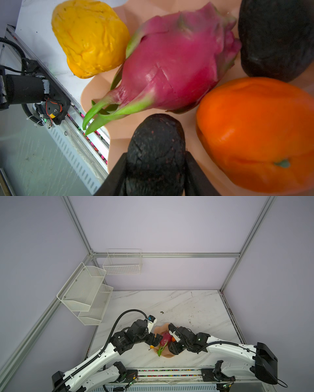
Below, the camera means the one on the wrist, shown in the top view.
Query: Could you check which is nearer to the camera, the point at (x=30, y=128) or the yellow pear near (x=90, y=37)?
Result: The yellow pear near (x=90, y=37) is the nearer one.
Query: What distance is the magenta dragon fruit near (x=175, y=68) from the camera at?
Result: Depth: 8.0 cm.
Query: Let me know the depth of the point at (x=210, y=64).
Result: The depth is 8.0 cm.
